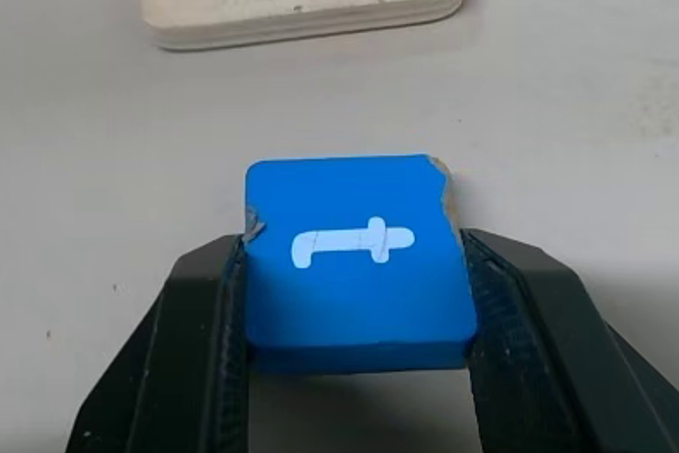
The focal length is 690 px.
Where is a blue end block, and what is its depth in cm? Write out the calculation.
Pixel: (358, 272)
Edges: (356, 157), (362, 370)
Size in the image = √((362 − 356)² + (370 − 157)²) = 213 px
Real size ≈ 3.1 cm
Depth = focal length × real size ÷ size in the image = 690 × 3.1 ÷ 213 = 10.0 cm
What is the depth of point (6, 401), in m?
0.094
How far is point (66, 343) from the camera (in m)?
0.097
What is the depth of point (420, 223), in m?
0.096
